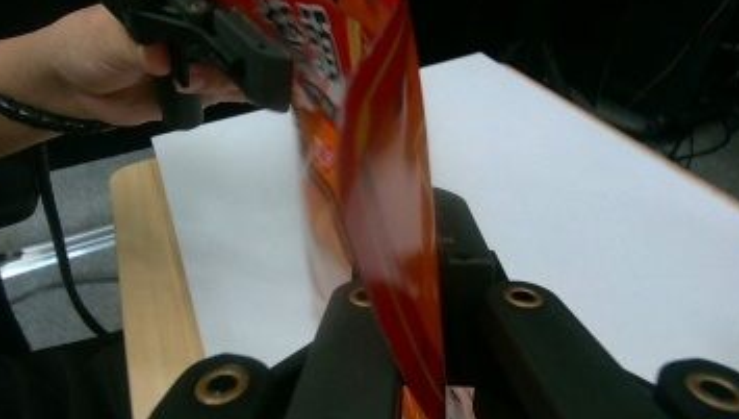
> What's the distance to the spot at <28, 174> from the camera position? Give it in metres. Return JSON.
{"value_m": 0.452}
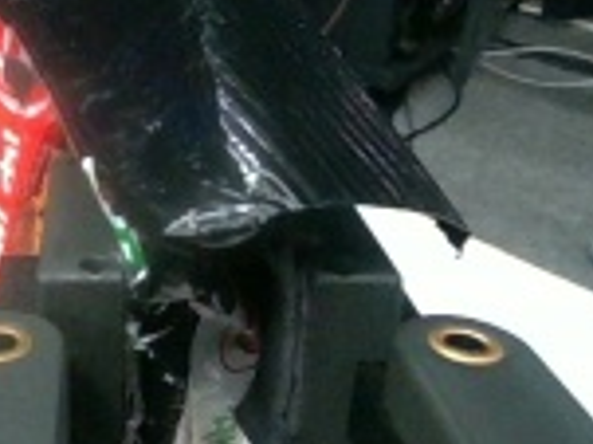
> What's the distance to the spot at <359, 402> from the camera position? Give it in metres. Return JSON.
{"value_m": 0.084}
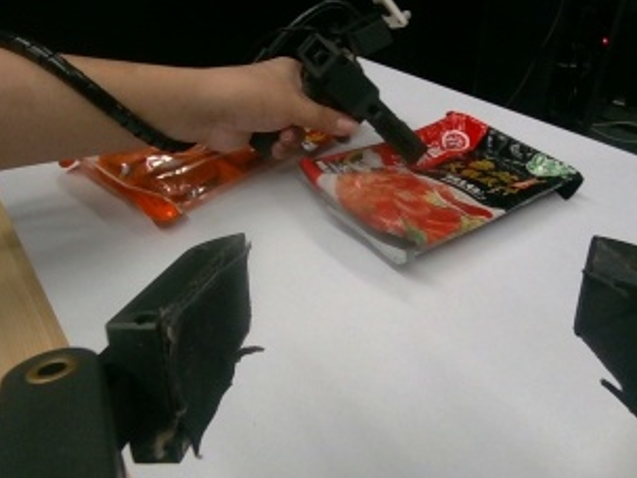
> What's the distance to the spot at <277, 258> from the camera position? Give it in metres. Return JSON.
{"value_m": 0.343}
